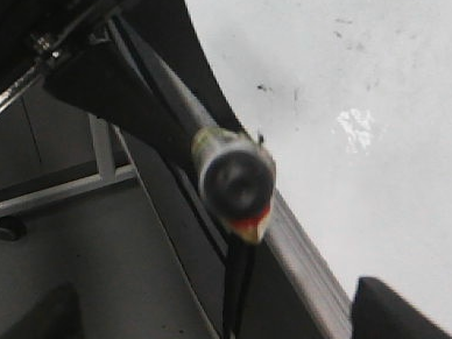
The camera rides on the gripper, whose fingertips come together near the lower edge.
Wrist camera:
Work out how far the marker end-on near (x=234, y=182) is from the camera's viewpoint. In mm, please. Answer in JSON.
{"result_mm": 160}
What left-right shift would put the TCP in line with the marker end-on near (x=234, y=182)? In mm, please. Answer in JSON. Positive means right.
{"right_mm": 4}
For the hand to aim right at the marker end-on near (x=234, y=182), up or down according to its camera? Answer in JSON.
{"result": "up"}
